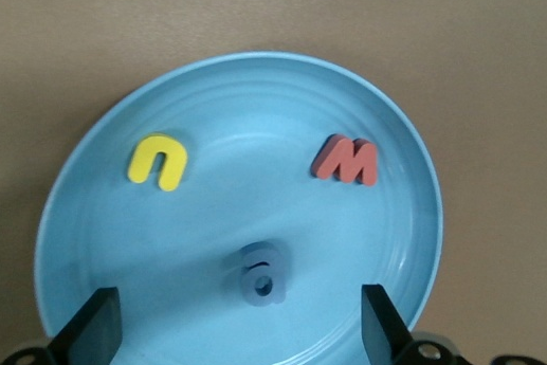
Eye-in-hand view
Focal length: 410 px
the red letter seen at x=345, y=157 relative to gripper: 51 mm to the right, 46 mm up, 53 mm forward
